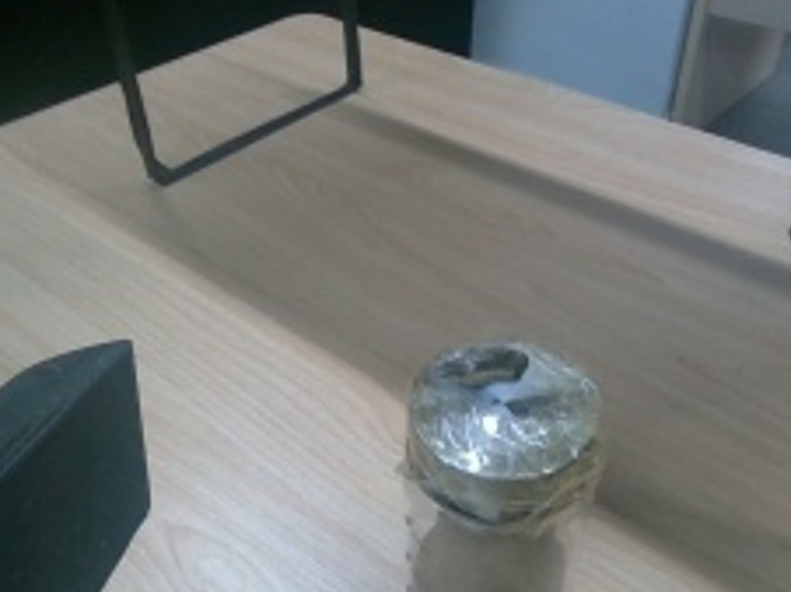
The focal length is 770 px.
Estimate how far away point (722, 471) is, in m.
0.413
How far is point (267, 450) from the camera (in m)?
0.433
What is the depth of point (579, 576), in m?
0.367
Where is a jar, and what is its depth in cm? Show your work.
Position in the image: (502, 467)
Edges: (411, 507), (582, 507)
Size in the image = 582 - 411 = 171 px
Real size ≈ 6.3 cm
Distance = focal length * real size / size in the image = 770 * 6.3 / 171 = 28.4 cm
